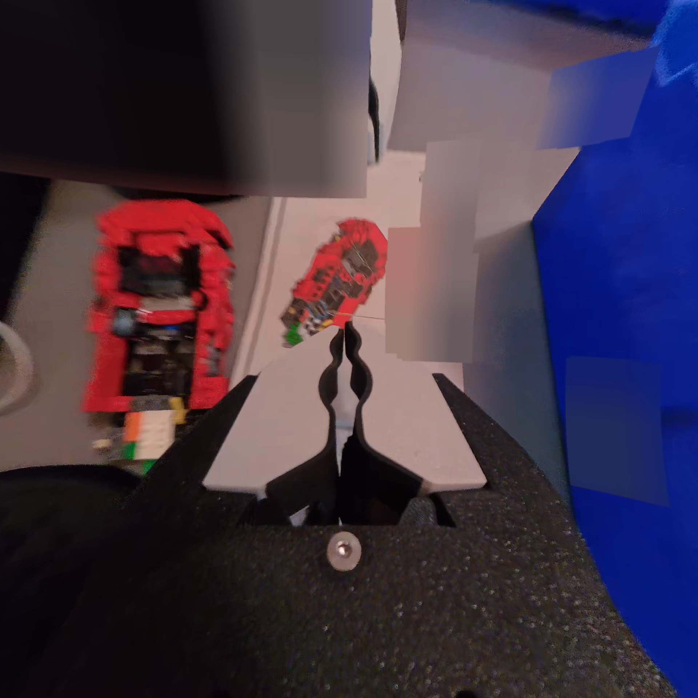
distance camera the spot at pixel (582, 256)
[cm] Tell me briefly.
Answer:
14.5 centimeters, roughly.
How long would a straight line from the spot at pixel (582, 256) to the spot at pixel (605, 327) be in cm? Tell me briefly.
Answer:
~3.9 centimeters
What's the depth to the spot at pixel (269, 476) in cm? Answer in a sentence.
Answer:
It's roughly 6.6 centimeters from the lens.
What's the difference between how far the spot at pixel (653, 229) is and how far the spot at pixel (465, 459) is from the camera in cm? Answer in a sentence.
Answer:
It's 3.8 centimeters farther away.
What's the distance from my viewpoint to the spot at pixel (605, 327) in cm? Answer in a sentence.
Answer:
I'd estimate 13.1 centimeters.
